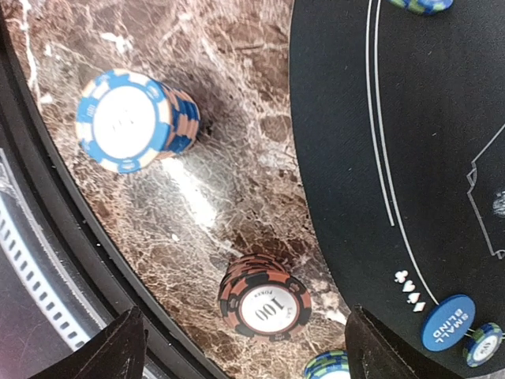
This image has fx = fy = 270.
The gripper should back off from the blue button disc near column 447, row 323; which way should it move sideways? left
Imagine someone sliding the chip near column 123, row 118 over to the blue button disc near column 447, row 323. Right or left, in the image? right
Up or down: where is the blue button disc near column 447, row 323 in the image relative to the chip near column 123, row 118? down
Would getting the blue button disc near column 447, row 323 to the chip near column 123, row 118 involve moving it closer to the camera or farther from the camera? closer
